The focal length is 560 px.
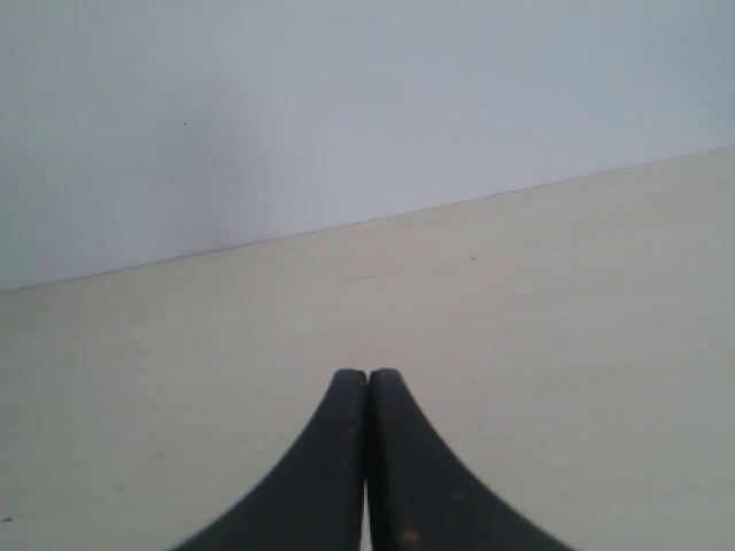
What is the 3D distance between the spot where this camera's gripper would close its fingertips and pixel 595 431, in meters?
0.29

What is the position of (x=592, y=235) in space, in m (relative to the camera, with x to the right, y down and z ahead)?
(0.224, -0.018, 0.563)

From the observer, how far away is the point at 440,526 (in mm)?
65

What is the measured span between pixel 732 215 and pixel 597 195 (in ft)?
0.43

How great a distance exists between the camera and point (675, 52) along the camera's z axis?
0.60 metres

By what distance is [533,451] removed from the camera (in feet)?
1.15

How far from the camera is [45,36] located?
1.962 feet

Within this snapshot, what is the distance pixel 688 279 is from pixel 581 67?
26.2cm

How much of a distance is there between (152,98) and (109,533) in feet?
1.46

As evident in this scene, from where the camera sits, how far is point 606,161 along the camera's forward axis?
0.66m

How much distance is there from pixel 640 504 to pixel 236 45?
541 millimetres

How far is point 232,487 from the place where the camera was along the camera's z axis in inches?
14.86

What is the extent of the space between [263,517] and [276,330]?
47.4 centimetres

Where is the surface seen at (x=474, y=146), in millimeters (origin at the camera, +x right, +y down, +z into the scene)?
(125, -124, 652)

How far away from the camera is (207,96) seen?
62.7 centimetres

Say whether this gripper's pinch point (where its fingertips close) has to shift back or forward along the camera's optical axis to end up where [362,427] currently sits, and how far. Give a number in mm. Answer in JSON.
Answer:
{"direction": "back", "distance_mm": 26}

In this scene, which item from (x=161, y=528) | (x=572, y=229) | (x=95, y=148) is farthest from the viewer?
(x=95, y=148)

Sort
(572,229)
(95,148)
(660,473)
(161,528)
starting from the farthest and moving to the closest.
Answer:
(95,148) → (572,229) → (161,528) → (660,473)

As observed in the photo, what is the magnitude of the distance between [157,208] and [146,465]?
0.36 meters

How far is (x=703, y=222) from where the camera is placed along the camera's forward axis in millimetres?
544

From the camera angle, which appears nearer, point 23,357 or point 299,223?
point 23,357

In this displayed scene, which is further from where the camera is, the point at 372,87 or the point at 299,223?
the point at 299,223

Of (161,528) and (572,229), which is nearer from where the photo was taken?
(161,528)

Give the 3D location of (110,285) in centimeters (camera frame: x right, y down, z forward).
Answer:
(-31.4, 3.9, 70.1)

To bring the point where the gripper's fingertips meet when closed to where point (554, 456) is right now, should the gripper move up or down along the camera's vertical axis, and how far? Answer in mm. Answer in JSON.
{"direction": "down", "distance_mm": 90}

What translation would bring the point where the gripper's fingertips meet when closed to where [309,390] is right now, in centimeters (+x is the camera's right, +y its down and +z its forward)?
(-4.4, 7.6, 32.6)

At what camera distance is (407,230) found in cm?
66.3
